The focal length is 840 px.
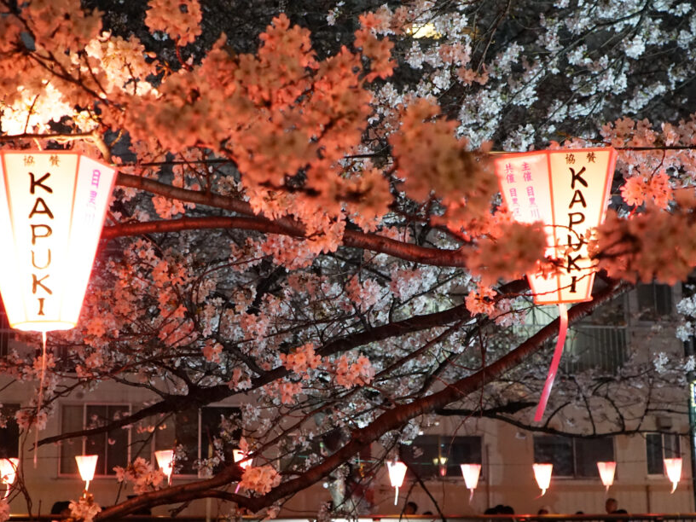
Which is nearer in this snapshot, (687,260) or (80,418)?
(687,260)

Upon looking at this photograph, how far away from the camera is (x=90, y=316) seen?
301 inches

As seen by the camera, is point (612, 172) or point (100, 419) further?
point (100, 419)

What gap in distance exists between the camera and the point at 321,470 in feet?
16.1

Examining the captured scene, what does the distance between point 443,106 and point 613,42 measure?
11.1 feet

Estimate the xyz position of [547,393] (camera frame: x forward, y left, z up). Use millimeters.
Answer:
(4971, -1163, -776)

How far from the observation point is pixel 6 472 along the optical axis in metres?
13.6

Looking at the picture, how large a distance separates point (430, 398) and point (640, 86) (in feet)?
29.0

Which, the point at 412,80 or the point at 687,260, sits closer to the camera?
the point at 687,260

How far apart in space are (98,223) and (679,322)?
57.7 feet

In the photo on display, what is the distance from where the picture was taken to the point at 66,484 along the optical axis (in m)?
17.0

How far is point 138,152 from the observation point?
4.87m

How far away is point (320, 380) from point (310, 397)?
6.51ft

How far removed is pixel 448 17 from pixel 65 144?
15.4ft

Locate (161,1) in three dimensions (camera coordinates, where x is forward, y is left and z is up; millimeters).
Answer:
(3724, 832, 1160)

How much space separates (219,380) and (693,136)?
278 inches

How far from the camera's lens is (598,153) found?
475 centimetres

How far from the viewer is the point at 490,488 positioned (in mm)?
18788

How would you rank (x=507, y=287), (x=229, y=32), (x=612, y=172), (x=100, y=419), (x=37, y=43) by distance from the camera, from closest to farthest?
1. (x=37, y=43)
2. (x=612, y=172)
3. (x=507, y=287)
4. (x=229, y=32)
5. (x=100, y=419)

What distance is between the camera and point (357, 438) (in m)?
4.81

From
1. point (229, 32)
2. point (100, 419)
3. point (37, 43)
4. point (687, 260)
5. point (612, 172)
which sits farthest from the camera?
point (100, 419)

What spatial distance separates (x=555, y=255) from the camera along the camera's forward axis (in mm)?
4562

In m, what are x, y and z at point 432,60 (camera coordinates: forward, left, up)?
(9.11, -0.91, 2.16)
